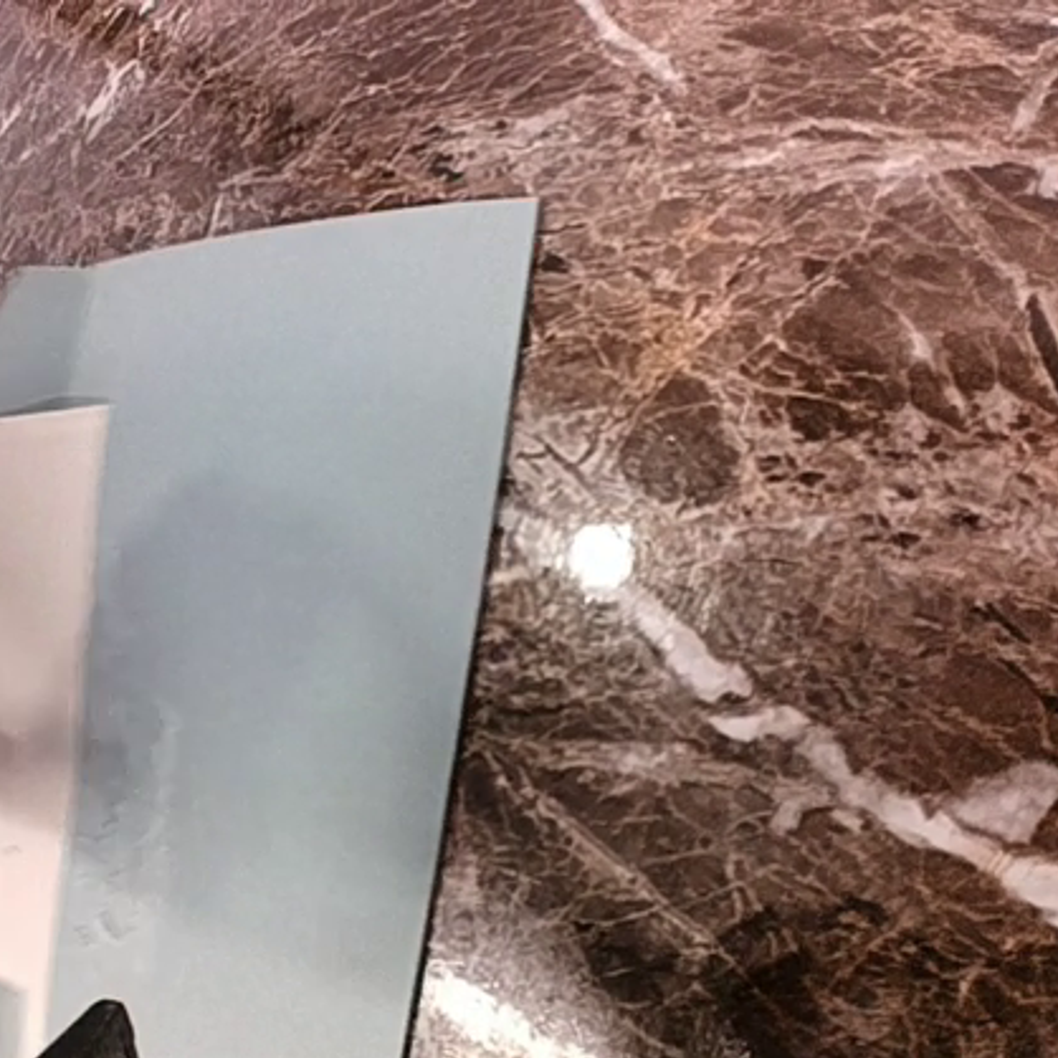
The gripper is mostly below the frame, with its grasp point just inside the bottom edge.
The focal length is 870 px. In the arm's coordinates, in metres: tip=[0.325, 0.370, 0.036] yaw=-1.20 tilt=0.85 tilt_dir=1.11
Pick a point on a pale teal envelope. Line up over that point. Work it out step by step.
Pale teal envelope: pixel (307, 380)
Going straight down, the gripper lands at: (516, 1001)
Offset right in the picture ≈ -0.039 m
Offset up in the picture ≈ 0.099 m
Picture right, in the arm's axes = (cos(yaw), sin(yaw)) = (cos(-1.20), sin(-1.20)) = (0.362, -0.932)
Picture up, in the arm's axes = (-sin(yaw), cos(yaw)) = (0.932, 0.362)
Move = offset right × picture right + offset up × picture up = -0.039 × (0.362, -0.932) + 0.099 × (0.932, 0.362) = (0.078, 0.072) m
Target = tip + move = (0.325, 0.370) + (0.078, 0.072) = (0.403, 0.442) m
Distance to move = √(0.078² + 0.072²) = 0.106 m
Lined up already (within 0.02 m)? 0.106 ≥ 0.02, so no
